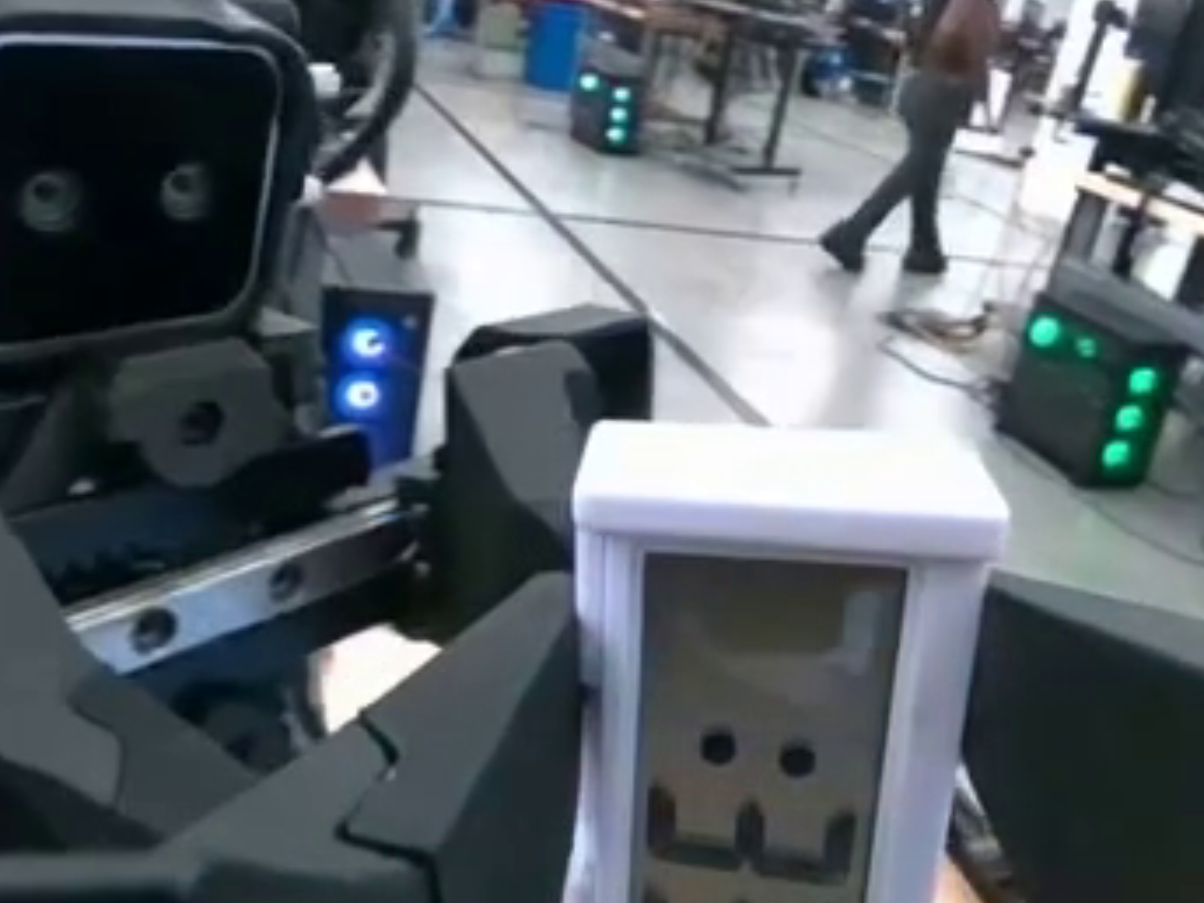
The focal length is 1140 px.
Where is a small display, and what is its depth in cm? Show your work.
Location: (771, 631)
Edge pixels: (637, 770), (881, 784)
Span in the image = √((881 - 637)² + (784 - 770)²) = 244 px
Real span ≈ 2.1 cm
Distance = focal length × real span / span in the image = 1140 × 2.1 / 244 = 9.8 cm
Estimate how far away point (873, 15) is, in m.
5.810
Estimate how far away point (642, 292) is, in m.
4.236
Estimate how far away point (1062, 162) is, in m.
3.875
